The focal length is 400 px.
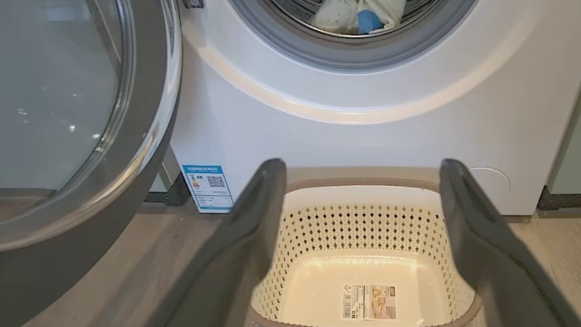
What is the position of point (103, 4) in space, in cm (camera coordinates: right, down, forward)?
(-16.7, -14.3, 37.4)

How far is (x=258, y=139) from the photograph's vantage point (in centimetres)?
62.0

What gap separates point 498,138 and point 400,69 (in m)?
0.179

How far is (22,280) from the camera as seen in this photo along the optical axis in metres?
0.374

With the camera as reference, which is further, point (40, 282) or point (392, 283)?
point (392, 283)

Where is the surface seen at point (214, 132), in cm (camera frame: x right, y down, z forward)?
(-11.2, -4.8, 62.8)

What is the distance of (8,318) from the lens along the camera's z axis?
372mm

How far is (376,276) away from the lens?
2.078 feet

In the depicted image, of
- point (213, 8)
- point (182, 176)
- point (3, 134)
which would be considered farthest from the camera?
point (182, 176)

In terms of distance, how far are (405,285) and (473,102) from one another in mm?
298

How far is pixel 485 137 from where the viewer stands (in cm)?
53.0

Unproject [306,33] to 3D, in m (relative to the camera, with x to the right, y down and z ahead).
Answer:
(0.020, -0.173, 0.521)

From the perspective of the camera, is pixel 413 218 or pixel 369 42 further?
pixel 413 218

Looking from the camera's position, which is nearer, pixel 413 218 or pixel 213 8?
pixel 213 8

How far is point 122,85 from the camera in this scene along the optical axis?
410 mm

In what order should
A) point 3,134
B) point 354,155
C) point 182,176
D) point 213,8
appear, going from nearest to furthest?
point 3,134 → point 213,8 → point 354,155 → point 182,176

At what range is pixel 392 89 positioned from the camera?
525 millimetres

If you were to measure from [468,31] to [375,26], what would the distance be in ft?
0.527

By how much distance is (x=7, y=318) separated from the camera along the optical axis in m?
0.371

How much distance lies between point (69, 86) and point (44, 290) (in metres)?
0.180

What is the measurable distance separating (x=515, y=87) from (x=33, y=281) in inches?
21.36

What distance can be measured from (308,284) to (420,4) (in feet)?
1.499

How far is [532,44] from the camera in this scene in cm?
42.1
